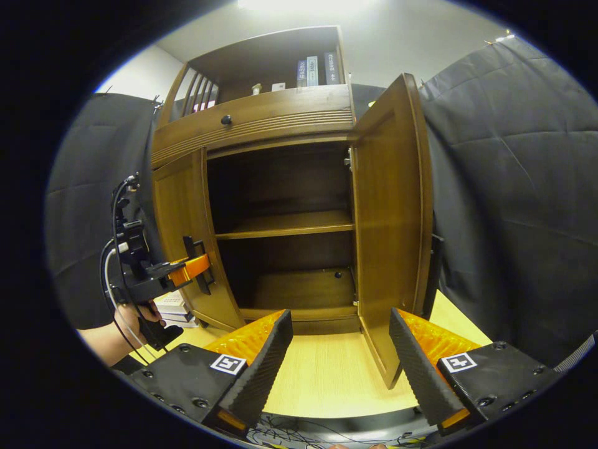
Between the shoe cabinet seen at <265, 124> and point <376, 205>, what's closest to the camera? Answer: Point <376, 205>
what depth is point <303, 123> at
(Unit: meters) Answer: About 0.327 m
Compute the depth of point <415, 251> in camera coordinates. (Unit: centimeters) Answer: About 11.9 cm
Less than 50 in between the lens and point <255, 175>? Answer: Yes
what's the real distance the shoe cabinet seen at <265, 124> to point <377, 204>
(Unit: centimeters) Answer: About 28.3 cm
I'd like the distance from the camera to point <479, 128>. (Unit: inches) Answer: About 15.2 in
